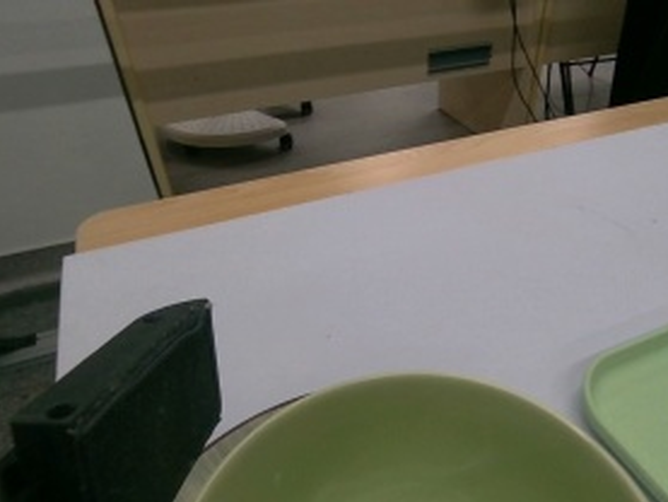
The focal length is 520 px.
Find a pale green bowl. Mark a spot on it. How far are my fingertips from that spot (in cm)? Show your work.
Where the fingertips would meet: pixel (441, 319), depth ≈ 11.2 cm
Pale green bowl: pixel (413, 476), depth ≈ 18.2 cm
Ahead = object depth − fingertip depth = 18.2 − 11.2 = 7.0 cm
Right of the fingertips ≈ -0.3 cm
Down from the fingertips ≈ 5.9 cm
Straight-line distance = √(ahead² + right² + down²) = √(7.0² + (-0.3)² + 5.9²) = 9.2 cm
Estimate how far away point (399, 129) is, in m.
1.875
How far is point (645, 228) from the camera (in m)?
0.365
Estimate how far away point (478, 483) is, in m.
0.179
